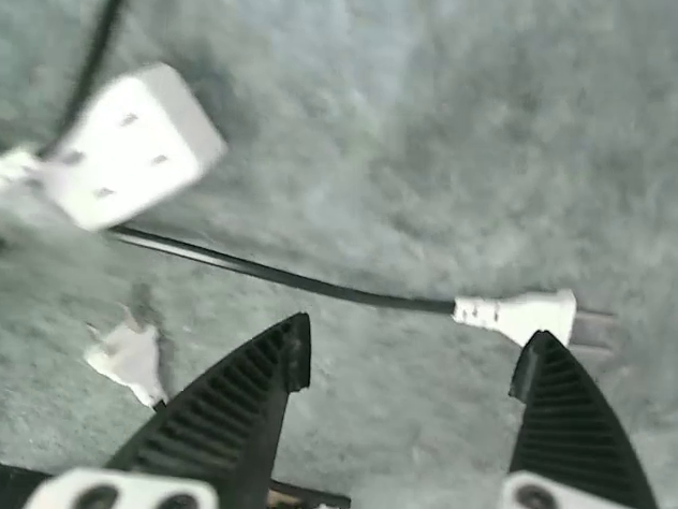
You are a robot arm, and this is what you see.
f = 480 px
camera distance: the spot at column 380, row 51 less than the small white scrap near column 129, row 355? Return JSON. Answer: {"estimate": true}
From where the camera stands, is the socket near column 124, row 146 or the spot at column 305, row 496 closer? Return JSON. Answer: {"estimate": "socket near column 124, row 146"}
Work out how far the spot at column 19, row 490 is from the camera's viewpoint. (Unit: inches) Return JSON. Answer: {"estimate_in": 9.7}
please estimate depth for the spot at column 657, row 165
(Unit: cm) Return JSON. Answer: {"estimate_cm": 14.2}
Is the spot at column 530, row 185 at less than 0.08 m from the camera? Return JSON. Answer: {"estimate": false}
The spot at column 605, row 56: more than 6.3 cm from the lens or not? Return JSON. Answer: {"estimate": true}
